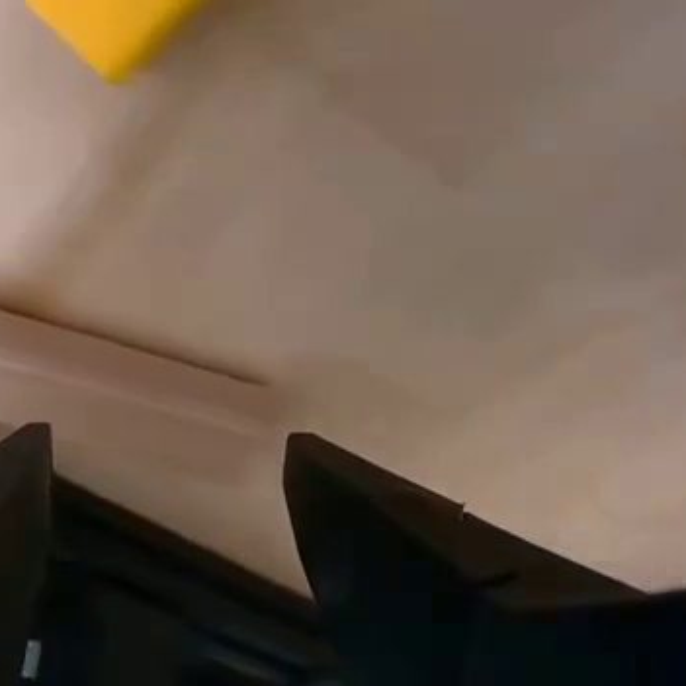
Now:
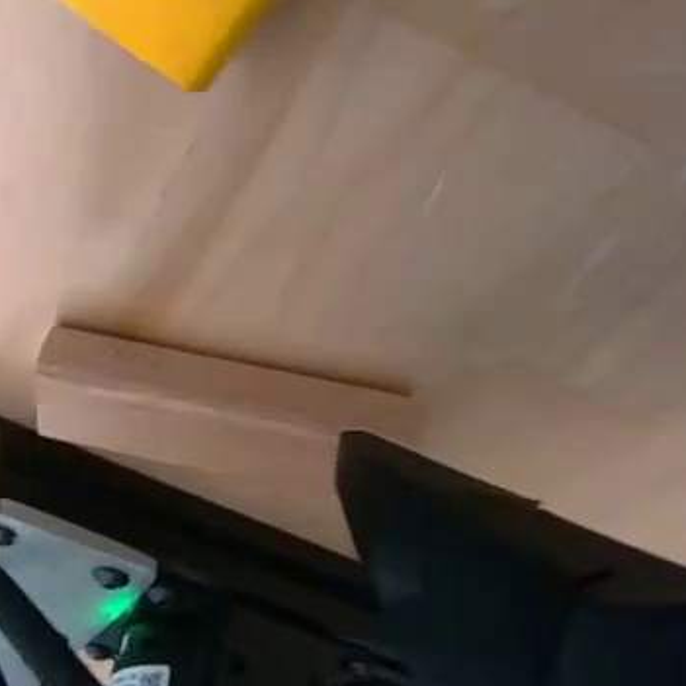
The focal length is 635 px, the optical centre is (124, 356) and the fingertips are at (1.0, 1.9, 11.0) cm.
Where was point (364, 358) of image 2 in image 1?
[234, 349]
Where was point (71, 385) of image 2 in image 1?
out of view
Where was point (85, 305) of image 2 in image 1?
out of view
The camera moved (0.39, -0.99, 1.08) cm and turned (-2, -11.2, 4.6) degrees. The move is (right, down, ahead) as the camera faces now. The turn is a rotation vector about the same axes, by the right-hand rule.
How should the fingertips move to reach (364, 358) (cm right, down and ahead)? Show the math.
Same point in image 1: (234, 349)
Lens distortion: small
Without the rotation = (234, 349) rotated by (2, 11.2, -4.6) degrees = (366, 311)
Disparity in y = 311 - 358 = -47 px
Pixels from centre = 311 - 356 = -45 px
Depth = (focal length × move down - pixels from centre × move ahead) / disparity = (635 × (-0.99) - (-45) × 1.08) / (-47) = (-628.65 - (-48.6)) / (-47) = -580.05 / (-47) = 12.3 cm
Right of the camera = (x - centre x) × depth / focal length = (364 - 124) × 12.3 / 635 = 4.6 cm
Down from the camera = (y - centre y) × depth / focal length = (358 - 356) × 12.3 / 635 = 0.0 cm
From the fingertips = (right, down, depth) - fingertips = (4.6, 0.0, 12.3) - (1.0, 1.9, 11.0) = (3.6, -1.9, 1.3) cm
Is that point where the fingertips would close? no
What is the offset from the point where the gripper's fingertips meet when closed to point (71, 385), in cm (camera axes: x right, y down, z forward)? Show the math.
Same point in image 1: out of view, so can't triangulate
Depth ≈ 13.5 cm
Right of the camera = (x - centre x) × depth / focal length = (71 - 124) × 13.5 / 635 = -1.1 cm
Down from the camera = (y - centre y) × depth / focal length = (385 - 356) × 13.5 / 635 = 0.6 cm
From the fingertips = (right, down, depth) - fingertips = (-1.1, 0.6, 13.5) - (1.0, 1.9, 11.0) = (-2.1, -1.3, 2.5) cm
Is that point where the fingertips would close? no
